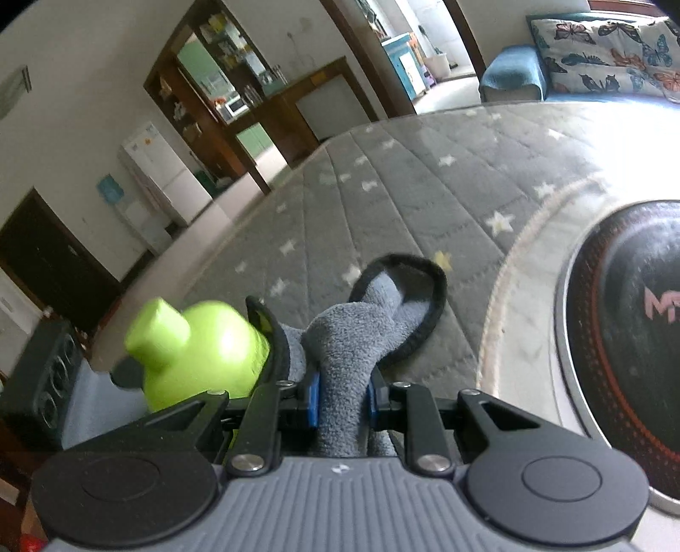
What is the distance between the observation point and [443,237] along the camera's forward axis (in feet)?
0.79

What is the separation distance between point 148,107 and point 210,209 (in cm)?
172.2

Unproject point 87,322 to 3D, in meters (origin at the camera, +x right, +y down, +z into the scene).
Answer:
(-3.377, 0.363, 3.217)

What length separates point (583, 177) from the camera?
0.20 meters

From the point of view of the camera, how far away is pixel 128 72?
258.6cm

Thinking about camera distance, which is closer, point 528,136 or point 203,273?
point 528,136

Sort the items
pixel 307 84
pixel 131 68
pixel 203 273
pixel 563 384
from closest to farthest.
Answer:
pixel 563 384 < pixel 203 273 < pixel 307 84 < pixel 131 68

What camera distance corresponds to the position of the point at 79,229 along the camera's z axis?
9.458 ft

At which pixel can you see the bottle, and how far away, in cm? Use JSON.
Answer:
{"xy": [200, 353], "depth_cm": 12.3}

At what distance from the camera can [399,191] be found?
1.048ft

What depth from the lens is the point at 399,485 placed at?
0.166 feet

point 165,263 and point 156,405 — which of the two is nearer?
point 156,405

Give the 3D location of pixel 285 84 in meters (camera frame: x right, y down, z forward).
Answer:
(-0.411, -1.586, 1.962)

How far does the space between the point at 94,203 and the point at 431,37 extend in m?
4.61

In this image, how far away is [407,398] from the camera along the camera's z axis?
0.09 metres

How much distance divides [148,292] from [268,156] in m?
2.02

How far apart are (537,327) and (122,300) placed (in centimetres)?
443.4

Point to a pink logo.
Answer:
(652, 305)

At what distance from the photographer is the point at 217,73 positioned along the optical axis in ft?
9.16
